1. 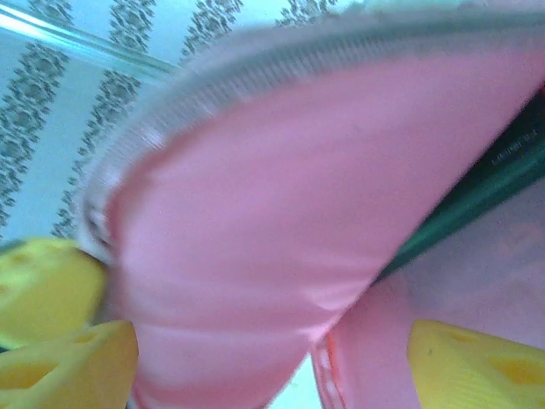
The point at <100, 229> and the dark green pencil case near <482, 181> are 18.5 centimeters apart.
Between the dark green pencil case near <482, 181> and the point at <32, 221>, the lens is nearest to the dark green pencil case near <482, 181>.
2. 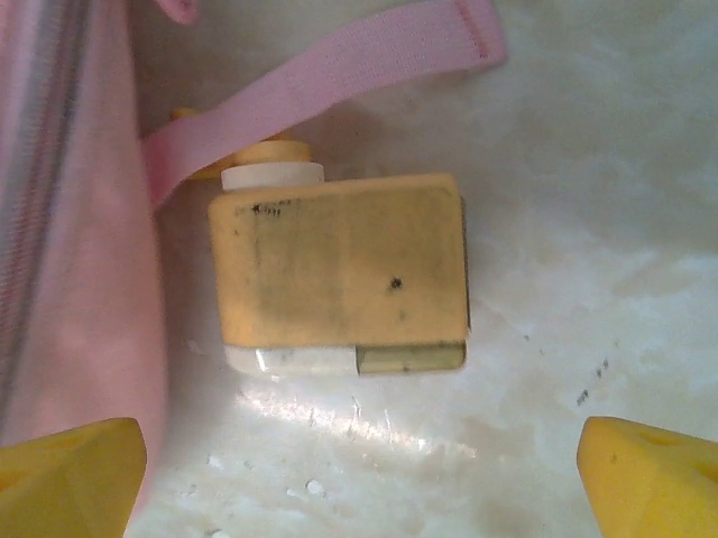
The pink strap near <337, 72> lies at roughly 16.8 centimeters from the camera.
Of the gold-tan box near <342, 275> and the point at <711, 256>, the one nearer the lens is the gold-tan box near <342, 275>.
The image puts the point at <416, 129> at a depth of 16.8 centimeters.
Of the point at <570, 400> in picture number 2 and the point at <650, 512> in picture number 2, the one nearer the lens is the point at <650, 512> in picture number 2.
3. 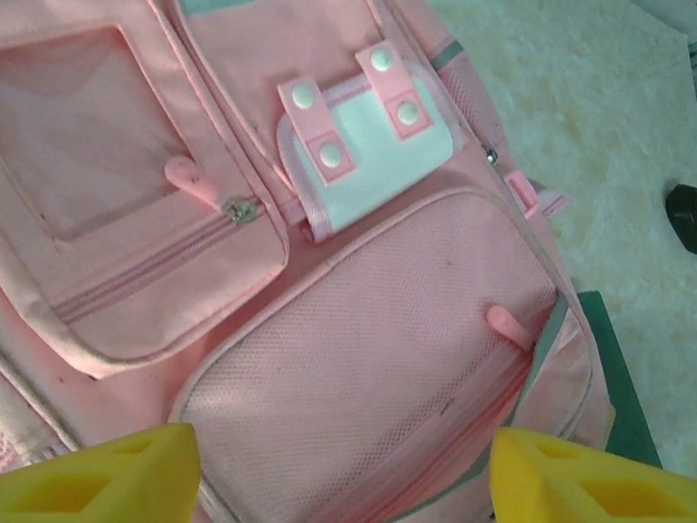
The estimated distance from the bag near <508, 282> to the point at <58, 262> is 23.9 centimeters.
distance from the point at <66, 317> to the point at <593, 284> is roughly 47.8 centimeters
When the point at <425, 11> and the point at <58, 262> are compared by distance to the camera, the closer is the point at <58, 262>.
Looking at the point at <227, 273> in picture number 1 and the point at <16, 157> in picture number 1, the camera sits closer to the point at <227, 273> in picture number 1.
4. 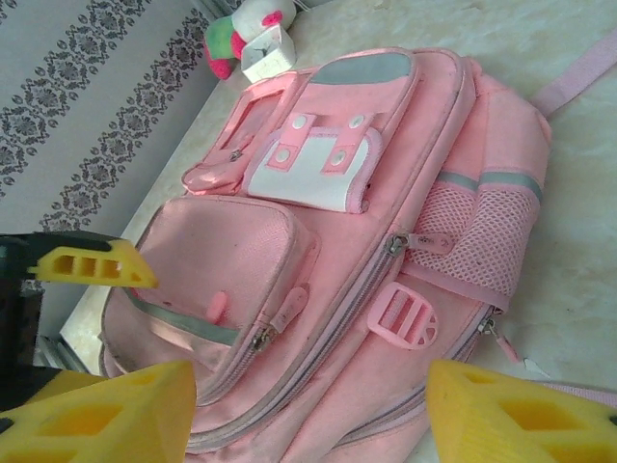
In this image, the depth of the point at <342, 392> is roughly 21.6 centimeters.
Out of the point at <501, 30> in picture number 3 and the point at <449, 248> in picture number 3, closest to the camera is the point at <449, 248> in picture number 3.
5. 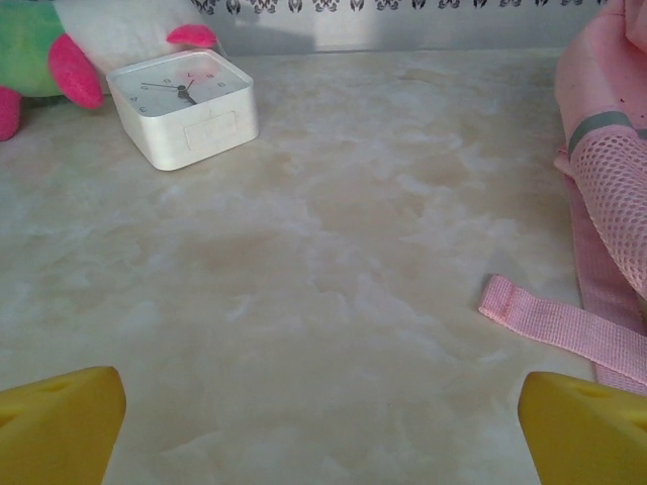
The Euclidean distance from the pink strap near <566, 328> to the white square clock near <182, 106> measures 25.7 centimeters.
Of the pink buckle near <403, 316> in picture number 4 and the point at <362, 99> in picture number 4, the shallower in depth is the pink buckle near <403, 316> in picture number 4.
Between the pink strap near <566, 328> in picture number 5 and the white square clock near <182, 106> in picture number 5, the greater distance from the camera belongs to the white square clock.
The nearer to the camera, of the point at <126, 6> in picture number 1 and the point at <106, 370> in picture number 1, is the point at <106, 370> in picture number 1.
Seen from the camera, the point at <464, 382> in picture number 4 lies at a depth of 7.7 centimeters.
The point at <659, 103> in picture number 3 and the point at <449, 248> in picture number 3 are 55.7 centimeters apart.
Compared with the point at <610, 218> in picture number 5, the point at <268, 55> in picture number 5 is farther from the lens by 23.9 centimeters.
